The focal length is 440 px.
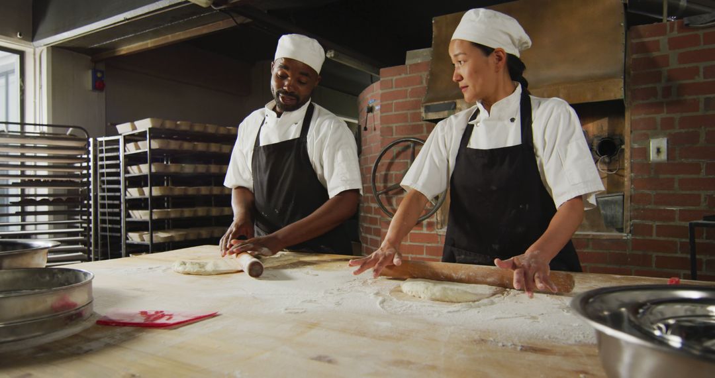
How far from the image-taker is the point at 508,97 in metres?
1.62

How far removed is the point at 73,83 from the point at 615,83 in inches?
198

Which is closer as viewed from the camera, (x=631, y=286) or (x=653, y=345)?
(x=653, y=345)

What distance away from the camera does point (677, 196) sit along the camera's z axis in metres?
2.59

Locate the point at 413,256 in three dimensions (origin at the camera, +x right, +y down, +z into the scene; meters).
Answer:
(0.45, 0.55, 3.58)

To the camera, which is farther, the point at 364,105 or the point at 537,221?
the point at 364,105

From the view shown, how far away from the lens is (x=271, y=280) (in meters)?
1.33

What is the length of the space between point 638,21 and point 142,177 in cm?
540

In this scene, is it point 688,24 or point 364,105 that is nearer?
point 688,24

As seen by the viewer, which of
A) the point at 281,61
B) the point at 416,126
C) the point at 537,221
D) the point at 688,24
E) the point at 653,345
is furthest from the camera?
the point at 416,126

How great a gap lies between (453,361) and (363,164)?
3811 millimetres

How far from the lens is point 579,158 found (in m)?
1.40

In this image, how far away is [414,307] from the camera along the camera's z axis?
39.9 inches

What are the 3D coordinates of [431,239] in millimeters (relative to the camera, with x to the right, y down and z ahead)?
(584, 401, 3502)

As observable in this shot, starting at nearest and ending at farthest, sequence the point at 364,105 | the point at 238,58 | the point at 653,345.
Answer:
the point at 653,345 → the point at 364,105 → the point at 238,58

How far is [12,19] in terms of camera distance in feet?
14.3

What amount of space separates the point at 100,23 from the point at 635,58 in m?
4.32

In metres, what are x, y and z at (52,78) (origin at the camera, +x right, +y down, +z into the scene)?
(-3.11, -1.12, 4.51)

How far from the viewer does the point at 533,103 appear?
1.60m

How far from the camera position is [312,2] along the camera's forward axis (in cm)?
378

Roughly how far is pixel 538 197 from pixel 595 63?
150cm

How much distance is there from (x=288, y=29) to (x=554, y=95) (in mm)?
2687

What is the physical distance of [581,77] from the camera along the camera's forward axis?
2.62 meters
